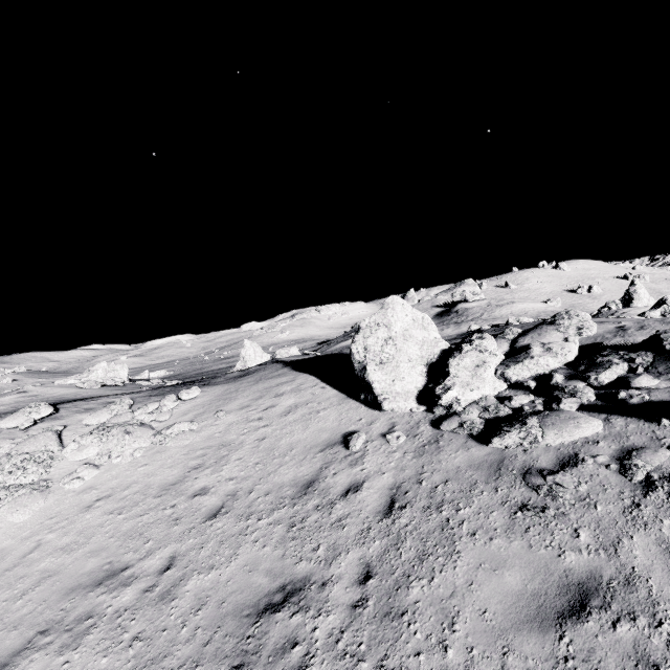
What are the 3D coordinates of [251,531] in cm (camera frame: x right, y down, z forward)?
(-174, 410, 700)

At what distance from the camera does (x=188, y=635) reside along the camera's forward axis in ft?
17.3

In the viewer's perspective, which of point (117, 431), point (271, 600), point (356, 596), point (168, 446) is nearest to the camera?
point (356, 596)

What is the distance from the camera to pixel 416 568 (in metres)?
5.20

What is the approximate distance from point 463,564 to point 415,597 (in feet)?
2.81

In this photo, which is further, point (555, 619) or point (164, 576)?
point (164, 576)

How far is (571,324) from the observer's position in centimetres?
1035

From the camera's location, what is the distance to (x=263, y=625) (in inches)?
200

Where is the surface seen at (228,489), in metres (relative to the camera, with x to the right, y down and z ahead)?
(-2.71, 3.94, 8.55)

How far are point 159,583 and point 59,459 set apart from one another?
804 cm

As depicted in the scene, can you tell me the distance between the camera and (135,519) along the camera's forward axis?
823cm

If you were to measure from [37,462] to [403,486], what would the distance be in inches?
473

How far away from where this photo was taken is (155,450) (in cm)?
1130

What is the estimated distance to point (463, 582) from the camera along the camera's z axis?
4.76 m

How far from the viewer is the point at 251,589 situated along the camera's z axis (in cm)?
572

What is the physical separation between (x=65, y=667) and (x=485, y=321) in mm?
70029

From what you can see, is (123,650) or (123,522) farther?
(123,522)

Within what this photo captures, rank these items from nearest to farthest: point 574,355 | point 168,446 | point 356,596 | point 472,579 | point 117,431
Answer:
point 472,579
point 356,596
point 574,355
point 168,446
point 117,431

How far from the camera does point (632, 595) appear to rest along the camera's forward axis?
156 inches

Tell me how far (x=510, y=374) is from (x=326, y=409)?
5.65 m

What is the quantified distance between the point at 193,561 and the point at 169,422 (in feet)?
25.8

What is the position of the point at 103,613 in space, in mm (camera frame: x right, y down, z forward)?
(-4169, 5016, 6023)

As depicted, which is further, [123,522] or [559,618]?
[123,522]
